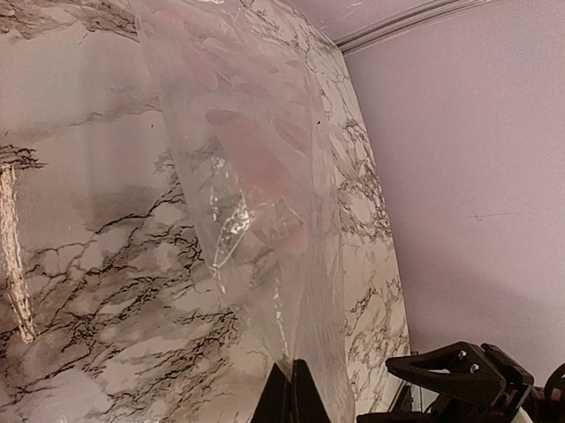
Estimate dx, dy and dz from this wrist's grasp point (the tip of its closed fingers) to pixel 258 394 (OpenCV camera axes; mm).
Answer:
(-24, 82, 106)

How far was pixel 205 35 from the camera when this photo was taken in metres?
0.232

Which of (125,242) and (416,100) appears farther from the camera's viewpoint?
(416,100)

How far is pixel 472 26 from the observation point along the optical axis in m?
0.460

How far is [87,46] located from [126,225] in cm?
12.0

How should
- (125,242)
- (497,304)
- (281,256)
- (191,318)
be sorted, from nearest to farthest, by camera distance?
1. (125,242)
2. (191,318)
3. (281,256)
4. (497,304)

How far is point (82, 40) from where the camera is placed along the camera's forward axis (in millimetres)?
135

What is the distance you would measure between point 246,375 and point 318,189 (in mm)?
214

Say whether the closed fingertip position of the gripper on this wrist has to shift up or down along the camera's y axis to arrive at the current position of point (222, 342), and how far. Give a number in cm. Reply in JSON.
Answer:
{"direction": "down", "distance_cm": 3.2}

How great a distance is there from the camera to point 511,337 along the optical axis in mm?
469

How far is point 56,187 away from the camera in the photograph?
11.9 cm

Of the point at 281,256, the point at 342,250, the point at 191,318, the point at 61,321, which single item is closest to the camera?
the point at 61,321

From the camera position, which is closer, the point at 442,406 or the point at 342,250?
the point at 442,406

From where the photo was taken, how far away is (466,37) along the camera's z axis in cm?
47.2

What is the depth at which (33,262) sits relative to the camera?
103mm

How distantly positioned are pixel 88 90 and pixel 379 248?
18.03 inches

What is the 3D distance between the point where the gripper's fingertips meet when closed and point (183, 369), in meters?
0.098

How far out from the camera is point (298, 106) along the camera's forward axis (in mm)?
346

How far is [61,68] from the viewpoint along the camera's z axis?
0.406 ft

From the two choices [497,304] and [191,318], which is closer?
[191,318]

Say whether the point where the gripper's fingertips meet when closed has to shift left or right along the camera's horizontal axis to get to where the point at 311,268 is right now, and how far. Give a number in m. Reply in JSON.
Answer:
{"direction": "right", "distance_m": 0.022}

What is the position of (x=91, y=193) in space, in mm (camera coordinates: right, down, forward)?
(-105, -13, 135)

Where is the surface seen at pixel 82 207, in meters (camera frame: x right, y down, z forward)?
(-0.107, -0.005, 0.130)

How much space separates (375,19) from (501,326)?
0.705 m

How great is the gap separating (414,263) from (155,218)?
1.797ft

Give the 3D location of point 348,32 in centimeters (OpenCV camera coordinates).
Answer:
(13.4, -41.2, 56.6)

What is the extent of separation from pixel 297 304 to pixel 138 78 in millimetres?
224
